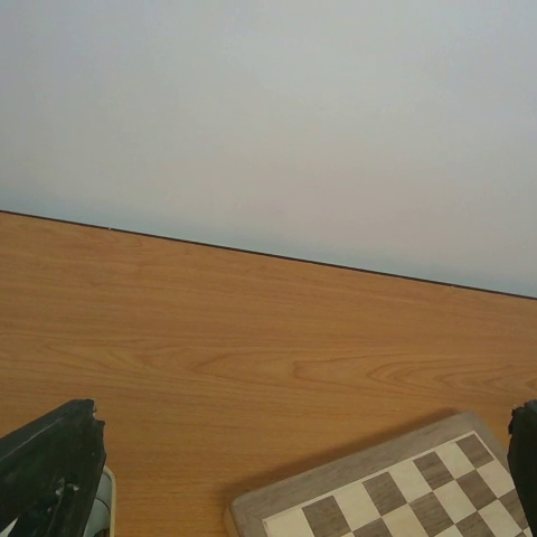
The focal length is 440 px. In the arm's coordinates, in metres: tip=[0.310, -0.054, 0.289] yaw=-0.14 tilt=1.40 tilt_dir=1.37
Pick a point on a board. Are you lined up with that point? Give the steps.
Board: pixel (436, 481)
Going straight down, the gripper lands: below the image
Gap right in the image ≈ 0.207 m
Gap up in the image ≈ 0.154 m
Image right, in the arm's axes = (cos(yaw), sin(yaw)) = (cos(-0.14), sin(-0.14)) = (0.990, -0.140)
Image up, in the arm's axes = (-sin(yaw), cos(yaw)) = (0.140, 0.990)
Move = gap right × image right + gap up × image up = 0.207 × (0.990, -0.140) + 0.154 × (0.140, 0.990) = (0.226, 0.123) m
Goal = tip + move = (0.310, -0.054) + (0.226, 0.123) = (0.536, 0.069) m
Length of the move = √(0.226² + 0.123²) = 0.257 m
Lined up (within 0.02 m)? 0.257 ≥ 0.02, so no
